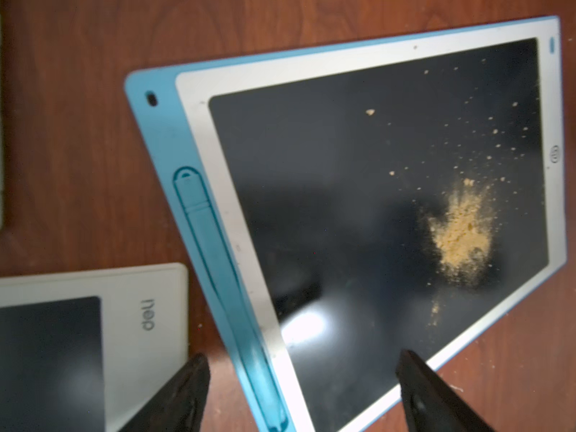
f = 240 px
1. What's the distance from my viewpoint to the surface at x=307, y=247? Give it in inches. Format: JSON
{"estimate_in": 4.5}
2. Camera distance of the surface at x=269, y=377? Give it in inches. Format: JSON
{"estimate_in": 4.5}
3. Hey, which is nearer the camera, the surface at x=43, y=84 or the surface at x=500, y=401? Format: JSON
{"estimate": "surface at x=43, y=84"}
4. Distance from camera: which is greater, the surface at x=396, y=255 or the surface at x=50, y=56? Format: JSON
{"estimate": "surface at x=396, y=255"}
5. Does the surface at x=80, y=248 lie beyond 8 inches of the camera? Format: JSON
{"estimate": false}
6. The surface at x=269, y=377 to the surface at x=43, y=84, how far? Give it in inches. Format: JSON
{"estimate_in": 5.3}
